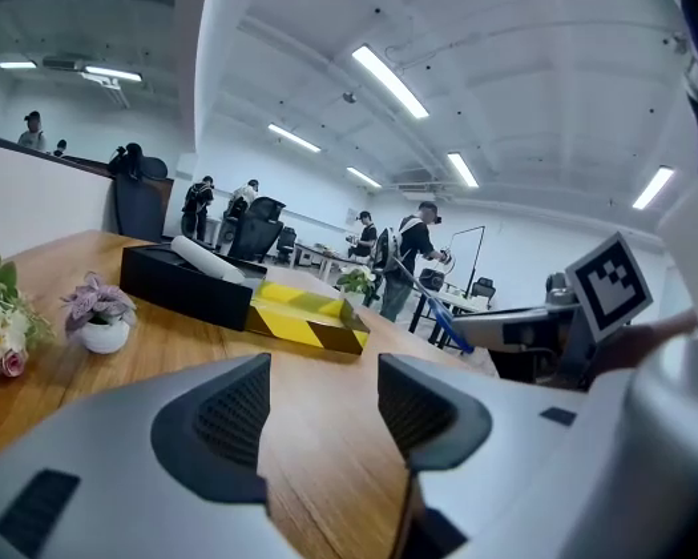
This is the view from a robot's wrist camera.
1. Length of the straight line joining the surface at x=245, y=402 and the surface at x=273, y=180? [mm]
5328
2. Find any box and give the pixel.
x=189, y=285
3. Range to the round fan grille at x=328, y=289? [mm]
no round fan grille in this image
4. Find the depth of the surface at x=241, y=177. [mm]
3930
